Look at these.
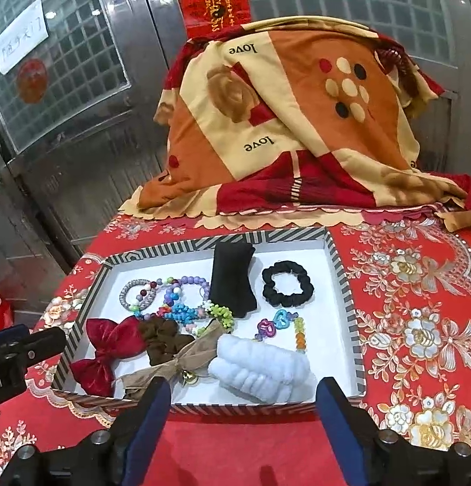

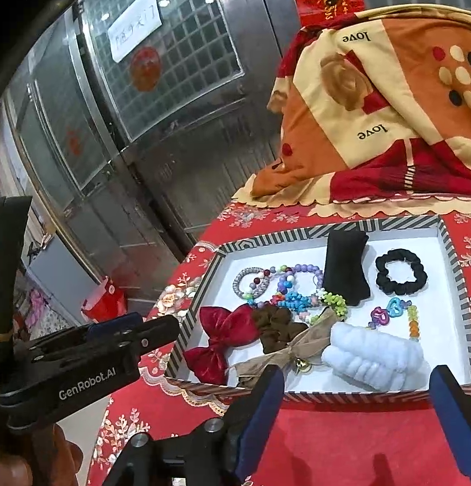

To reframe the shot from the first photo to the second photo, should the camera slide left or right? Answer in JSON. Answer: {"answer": "left"}
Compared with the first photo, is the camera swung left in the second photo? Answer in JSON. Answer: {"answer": "yes"}
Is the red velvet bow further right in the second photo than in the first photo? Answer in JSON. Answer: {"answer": "yes"}
